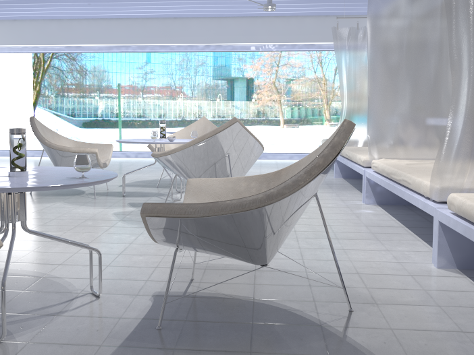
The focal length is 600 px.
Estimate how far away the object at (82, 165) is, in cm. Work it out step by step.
Opposite edges: (82, 153), (82, 177)
Actual span ~ 8.9 cm
Apparent span = 177 - 153 = 24 px
Distance from the camera = focal length * actual span / apparent span = 600 * 8.9 / 24 = 222.5 cm
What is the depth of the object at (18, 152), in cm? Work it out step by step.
Opposite edges: (18, 127), (18, 176)
Actual span ~ 18.7 cm
Apparent span = 176 - 127 = 49 px
Distance from the camera = focal length * actual span / apparent span = 600 * 18.7 / 49 = 229.0 cm
